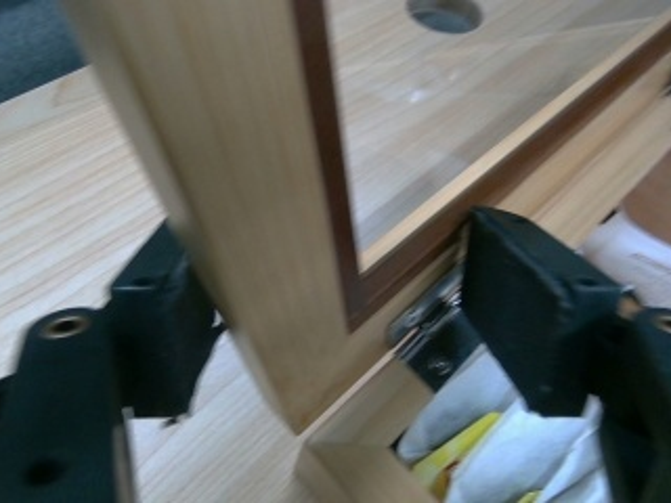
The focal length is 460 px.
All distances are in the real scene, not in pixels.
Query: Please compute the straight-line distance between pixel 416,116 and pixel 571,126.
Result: 13.0 centimeters.
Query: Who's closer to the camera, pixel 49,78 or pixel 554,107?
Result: Pixel 554,107.
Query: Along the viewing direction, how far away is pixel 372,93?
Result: 25.1 centimeters.
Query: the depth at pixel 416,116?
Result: 24.6 centimeters.
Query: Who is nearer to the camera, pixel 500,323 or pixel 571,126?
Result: Pixel 500,323.
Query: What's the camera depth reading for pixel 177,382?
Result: 7.4 centimeters.
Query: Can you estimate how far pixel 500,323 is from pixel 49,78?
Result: 134.8 centimeters.
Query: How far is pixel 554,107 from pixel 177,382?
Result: 11.4 centimeters.
